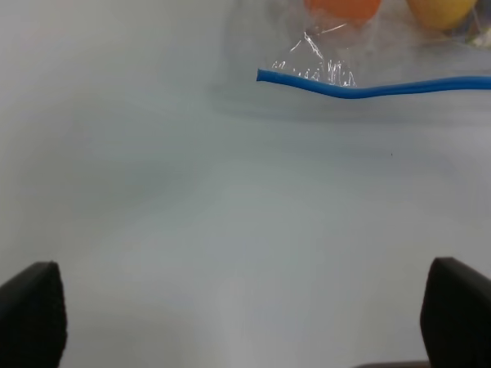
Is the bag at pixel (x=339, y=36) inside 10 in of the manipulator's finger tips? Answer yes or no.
no

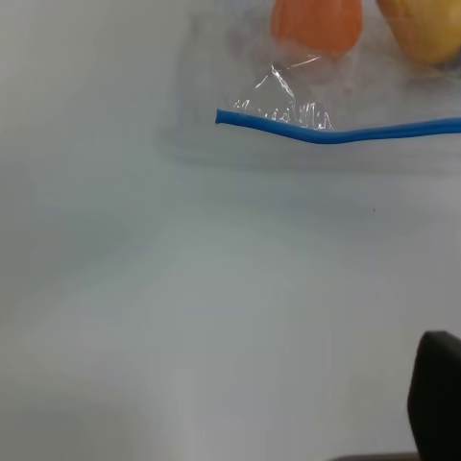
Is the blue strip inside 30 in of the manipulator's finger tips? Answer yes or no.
yes

